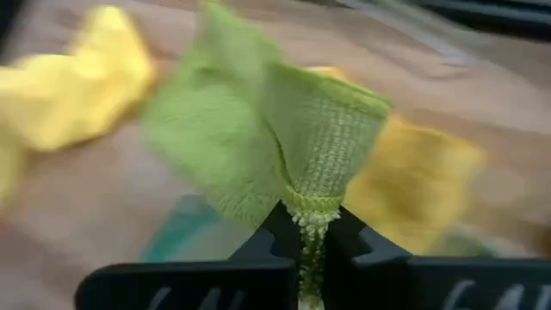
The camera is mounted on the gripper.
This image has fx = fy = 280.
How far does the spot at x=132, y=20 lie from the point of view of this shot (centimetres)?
32.7 centimetres
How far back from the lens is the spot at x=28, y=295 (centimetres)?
29.2 centimetres
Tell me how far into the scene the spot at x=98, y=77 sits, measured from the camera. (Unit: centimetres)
29.6 centimetres
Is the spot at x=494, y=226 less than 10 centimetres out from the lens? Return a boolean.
False
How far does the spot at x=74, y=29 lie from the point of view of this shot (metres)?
0.357 metres
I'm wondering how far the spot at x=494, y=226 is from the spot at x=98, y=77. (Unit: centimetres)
38.0 centimetres
